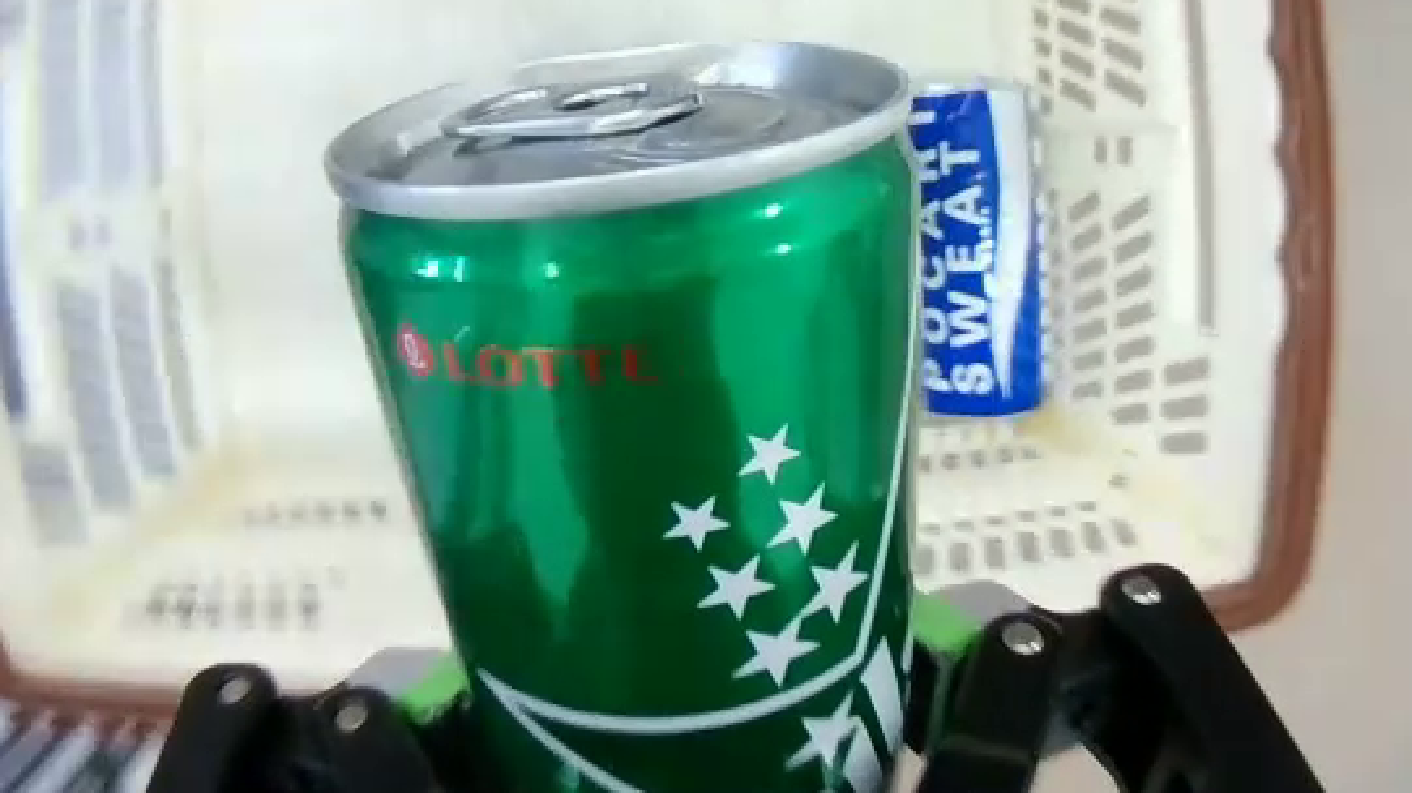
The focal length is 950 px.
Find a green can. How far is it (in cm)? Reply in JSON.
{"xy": [632, 264], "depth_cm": 7.8}
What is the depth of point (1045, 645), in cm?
10.1
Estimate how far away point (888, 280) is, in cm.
9.0
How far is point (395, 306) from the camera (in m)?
0.09
